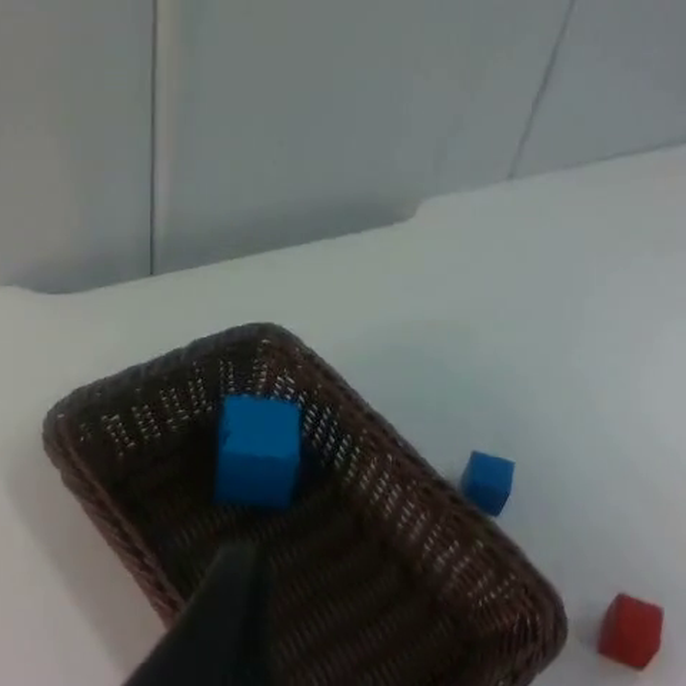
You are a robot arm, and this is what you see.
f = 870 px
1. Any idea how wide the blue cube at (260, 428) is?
4.9 cm.
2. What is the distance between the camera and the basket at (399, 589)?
54.1 cm.
